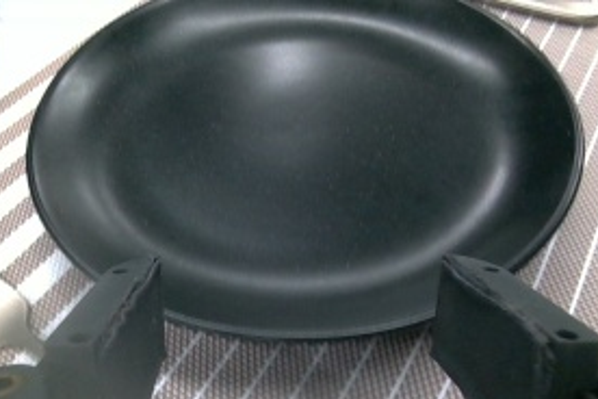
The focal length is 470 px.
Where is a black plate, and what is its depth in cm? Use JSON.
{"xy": [306, 144], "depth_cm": 20.0}
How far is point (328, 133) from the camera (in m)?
0.20
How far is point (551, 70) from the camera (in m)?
0.18
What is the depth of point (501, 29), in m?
0.20
